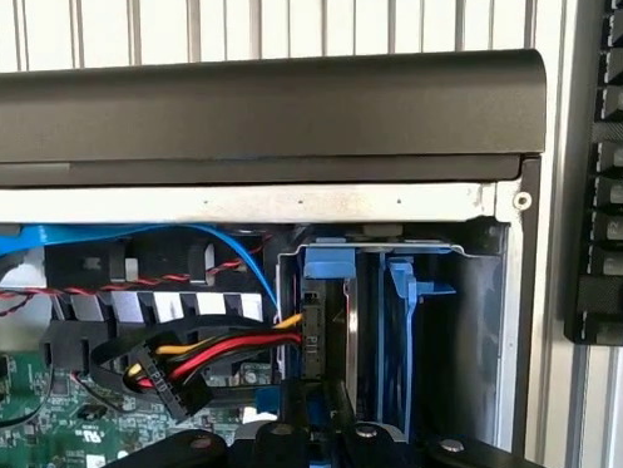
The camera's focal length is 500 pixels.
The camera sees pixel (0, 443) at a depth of 12.7 inches.
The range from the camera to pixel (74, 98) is 5.8 inches.
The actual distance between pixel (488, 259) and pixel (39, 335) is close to 11.9 inches.
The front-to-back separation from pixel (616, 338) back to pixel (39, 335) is 1.7 inches.
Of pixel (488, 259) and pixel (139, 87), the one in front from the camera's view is pixel (139, 87).
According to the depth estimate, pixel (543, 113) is 5.5 inches from the camera.
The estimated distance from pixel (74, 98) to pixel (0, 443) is 11.7 inches.
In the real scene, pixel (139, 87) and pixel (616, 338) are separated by 11.0 inches, point to point.
